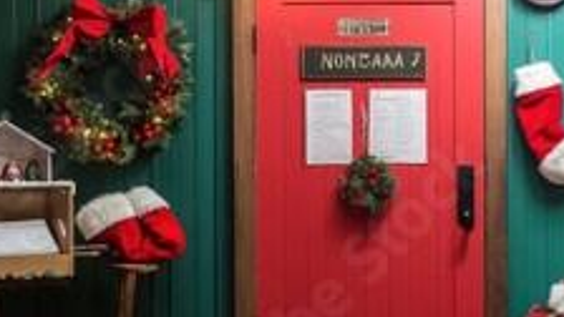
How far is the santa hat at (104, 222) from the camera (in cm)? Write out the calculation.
Edges: (123, 191), (124, 260)
Physical size ≈ 30.5 cm
Size in the image = √((124 - 123)² + (260 - 191)²) = 69 px
Focal length ≈ 980 px
Depth = focal length · physical size / size in the image = 980 · 30.5 / 69 = 433.2 cm
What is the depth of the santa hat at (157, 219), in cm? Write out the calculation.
Edges: (145, 186), (169, 261)
Physical size ≈ 35.8 cm
Size in the image = √((169 - 145)² + (261 - 186)²) = 79 px
Depth = focal length · physical size / size in the image = 980 · 35.8 / 79 = 444.1 cm
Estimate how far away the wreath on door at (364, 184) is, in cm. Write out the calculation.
Edges: (381, 159), (353, 210)
Physical size ≈ 27.2 cm
Size in the image = √((381 - 353)² + (210 - 159)²) = 58 px
Depth = focal length · physical size / size in the image = 980 · 27.2 / 58 = 459.6 cm
